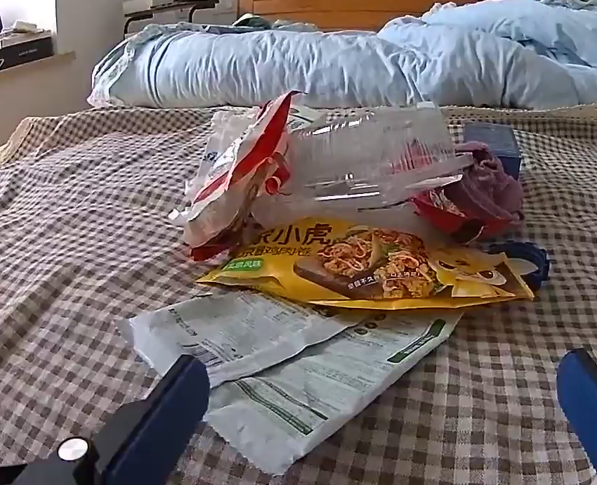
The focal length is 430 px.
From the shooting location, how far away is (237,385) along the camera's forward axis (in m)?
0.18

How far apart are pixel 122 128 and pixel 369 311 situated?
2.065 ft

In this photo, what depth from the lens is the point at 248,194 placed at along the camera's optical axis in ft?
1.01

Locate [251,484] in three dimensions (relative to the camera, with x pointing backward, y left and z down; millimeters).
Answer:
(-163, 24, 101)

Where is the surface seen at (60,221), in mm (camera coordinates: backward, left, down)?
(-385, 240, -19)

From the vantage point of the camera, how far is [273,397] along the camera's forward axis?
0.589 feet

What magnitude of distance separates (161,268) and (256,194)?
8.8 cm

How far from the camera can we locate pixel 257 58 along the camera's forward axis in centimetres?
82.8

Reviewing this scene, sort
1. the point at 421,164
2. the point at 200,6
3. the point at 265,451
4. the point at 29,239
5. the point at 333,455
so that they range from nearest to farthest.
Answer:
the point at 265,451
the point at 333,455
the point at 421,164
the point at 29,239
the point at 200,6

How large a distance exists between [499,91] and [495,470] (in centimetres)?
63.8

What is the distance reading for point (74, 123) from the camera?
699 mm

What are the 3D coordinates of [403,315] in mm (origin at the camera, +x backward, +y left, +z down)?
(-260, -64, 45)

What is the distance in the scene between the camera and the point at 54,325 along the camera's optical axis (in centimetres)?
24.8

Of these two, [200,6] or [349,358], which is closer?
[349,358]

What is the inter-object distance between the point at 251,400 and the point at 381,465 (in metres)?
0.06

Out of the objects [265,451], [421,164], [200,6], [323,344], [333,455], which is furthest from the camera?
[200,6]

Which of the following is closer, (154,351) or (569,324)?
(154,351)

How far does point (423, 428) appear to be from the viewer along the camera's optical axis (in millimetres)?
180

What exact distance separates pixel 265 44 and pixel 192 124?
0.794ft

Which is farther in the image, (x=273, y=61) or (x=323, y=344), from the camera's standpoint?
(x=273, y=61)

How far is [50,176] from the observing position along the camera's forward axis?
1.719ft

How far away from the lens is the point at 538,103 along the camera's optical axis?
60.5 centimetres

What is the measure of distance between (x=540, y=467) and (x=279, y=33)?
0.93m
